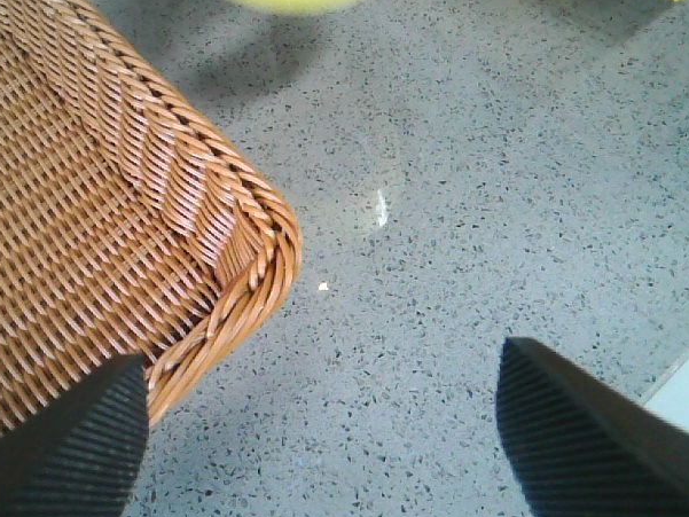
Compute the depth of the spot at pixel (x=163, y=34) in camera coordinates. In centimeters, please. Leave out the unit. 34.8
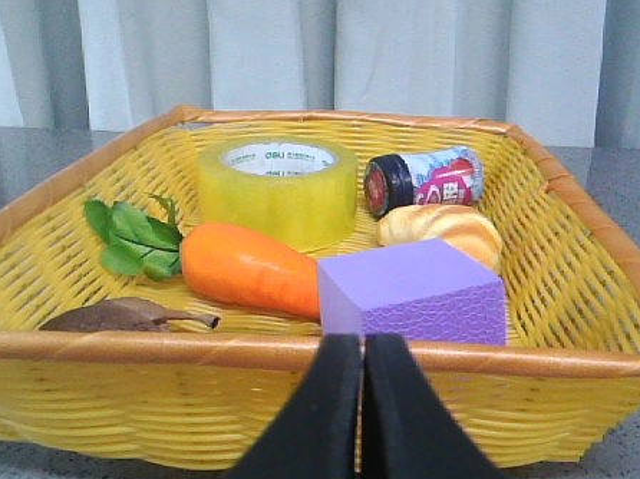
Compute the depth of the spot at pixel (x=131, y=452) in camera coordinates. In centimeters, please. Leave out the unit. 25.9
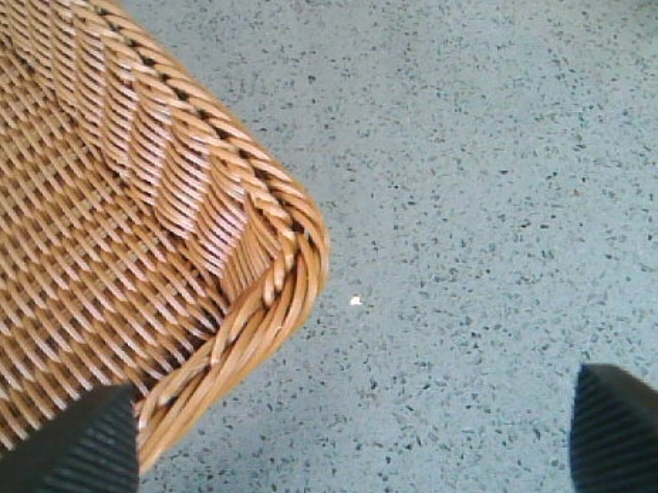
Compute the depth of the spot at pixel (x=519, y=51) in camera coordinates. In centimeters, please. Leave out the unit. 31.5
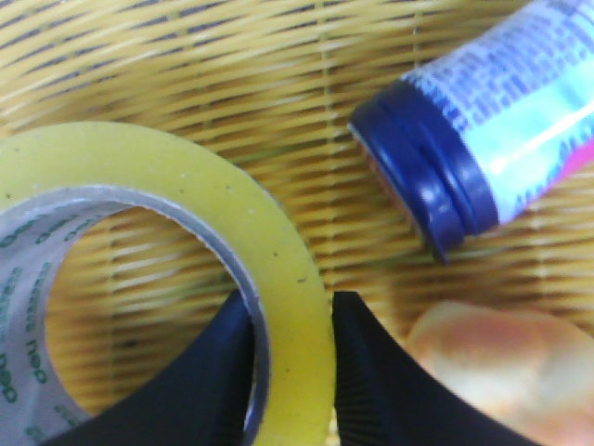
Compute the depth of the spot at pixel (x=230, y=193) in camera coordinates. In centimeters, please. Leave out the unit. 10.0
